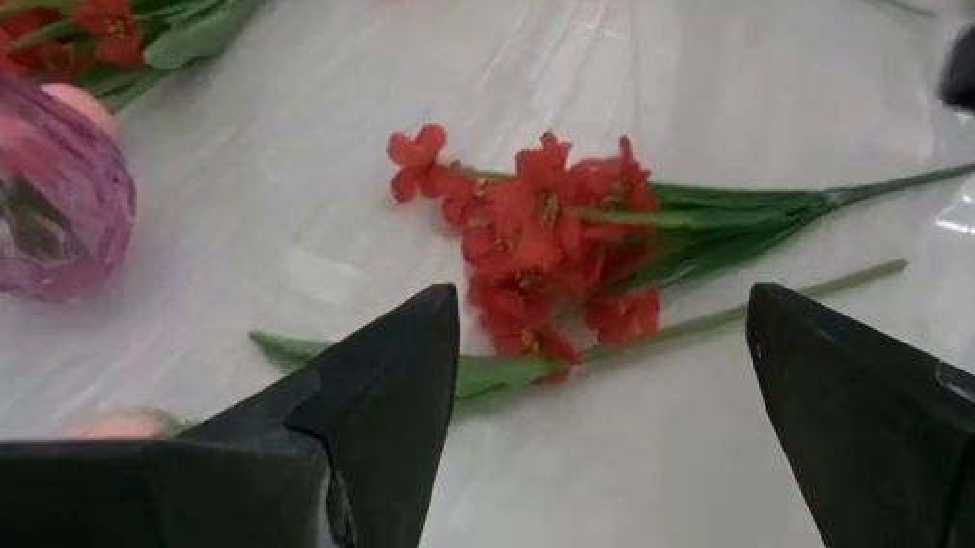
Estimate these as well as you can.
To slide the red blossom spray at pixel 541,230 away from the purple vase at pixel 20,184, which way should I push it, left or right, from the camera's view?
right
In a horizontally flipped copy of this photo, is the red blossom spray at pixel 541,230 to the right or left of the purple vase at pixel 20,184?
left
